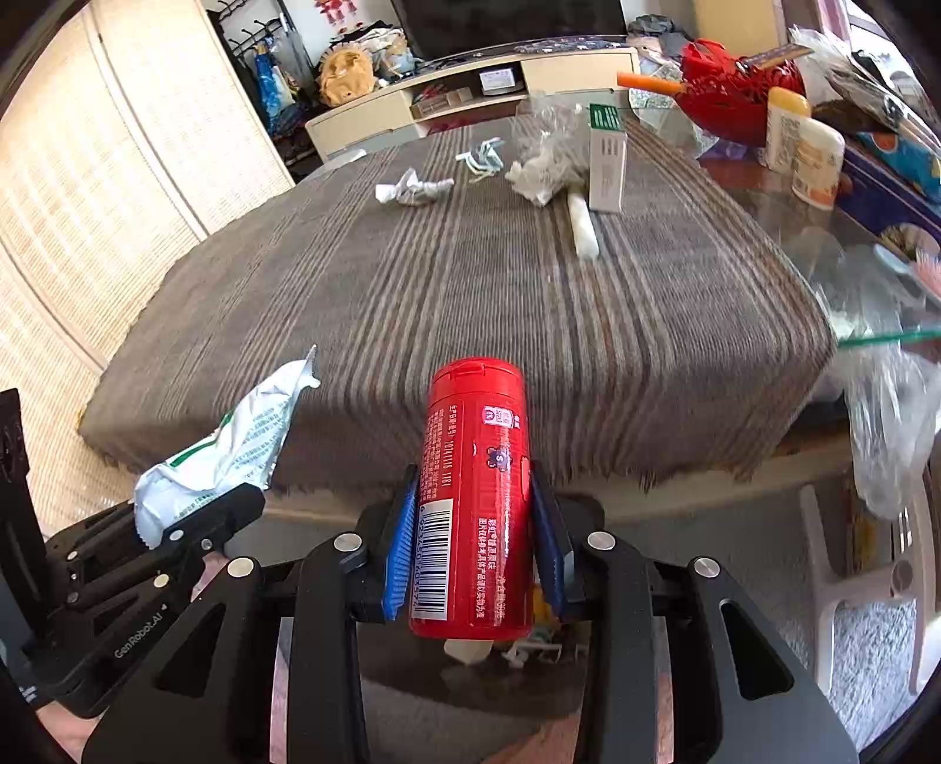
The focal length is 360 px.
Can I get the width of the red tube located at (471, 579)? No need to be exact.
Around 3 cm across.
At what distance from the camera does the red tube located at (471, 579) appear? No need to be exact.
About 8 cm.
